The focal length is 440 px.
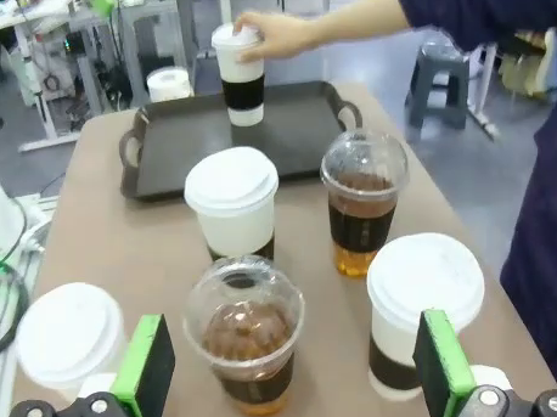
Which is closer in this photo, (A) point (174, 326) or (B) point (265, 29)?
(A) point (174, 326)

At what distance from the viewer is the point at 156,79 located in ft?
6.747

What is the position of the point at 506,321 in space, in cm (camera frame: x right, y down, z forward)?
(26.3, 13.3, 45.3)

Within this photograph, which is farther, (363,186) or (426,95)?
(426,95)

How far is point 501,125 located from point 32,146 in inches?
112.06

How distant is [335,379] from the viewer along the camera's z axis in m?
0.423

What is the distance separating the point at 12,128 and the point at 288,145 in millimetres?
2740

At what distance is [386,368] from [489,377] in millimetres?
278

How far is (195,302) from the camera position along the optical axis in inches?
12.32

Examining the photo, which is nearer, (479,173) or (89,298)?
(89,298)

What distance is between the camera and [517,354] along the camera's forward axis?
420 millimetres

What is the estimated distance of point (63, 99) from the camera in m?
2.848

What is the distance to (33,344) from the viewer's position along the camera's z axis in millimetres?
278

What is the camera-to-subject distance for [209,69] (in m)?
3.038

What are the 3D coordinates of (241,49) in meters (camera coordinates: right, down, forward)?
(-0.061, -0.252, 0.668)

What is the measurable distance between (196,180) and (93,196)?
1.115 feet

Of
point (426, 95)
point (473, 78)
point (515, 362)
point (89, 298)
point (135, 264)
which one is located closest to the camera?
point (89, 298)

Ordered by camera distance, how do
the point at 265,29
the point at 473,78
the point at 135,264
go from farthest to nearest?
the point at 473,78, the point at 265,29, the point at 135,264

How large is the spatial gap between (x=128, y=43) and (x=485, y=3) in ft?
6.777

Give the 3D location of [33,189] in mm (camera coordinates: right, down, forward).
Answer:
(-1339, -99, 2151)

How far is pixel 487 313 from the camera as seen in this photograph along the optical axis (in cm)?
46.5

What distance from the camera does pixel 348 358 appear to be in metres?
0.440

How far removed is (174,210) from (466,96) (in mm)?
2110
